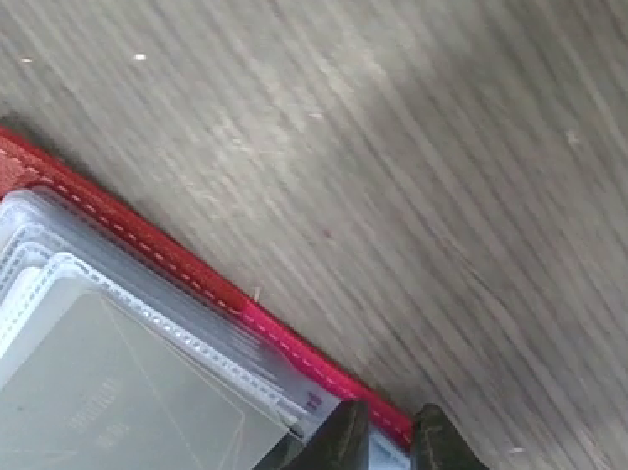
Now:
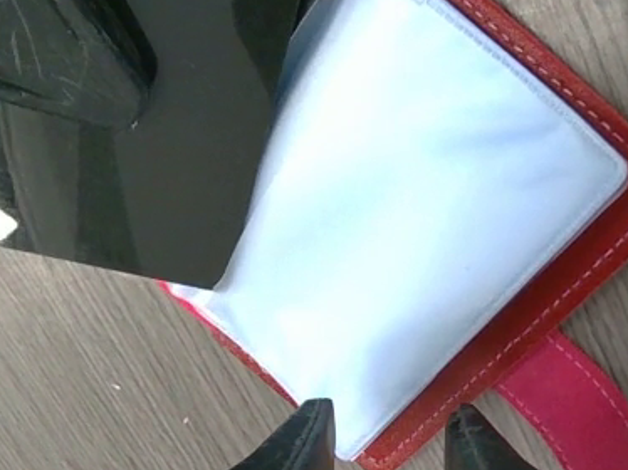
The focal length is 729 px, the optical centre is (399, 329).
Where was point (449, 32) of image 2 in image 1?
hidden
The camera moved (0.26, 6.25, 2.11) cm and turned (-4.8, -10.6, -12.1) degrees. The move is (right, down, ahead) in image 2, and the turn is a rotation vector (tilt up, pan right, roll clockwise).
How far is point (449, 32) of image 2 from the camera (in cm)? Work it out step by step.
In image 1: hidden, so can't triangulate
Depth ≈ 12.9 cm
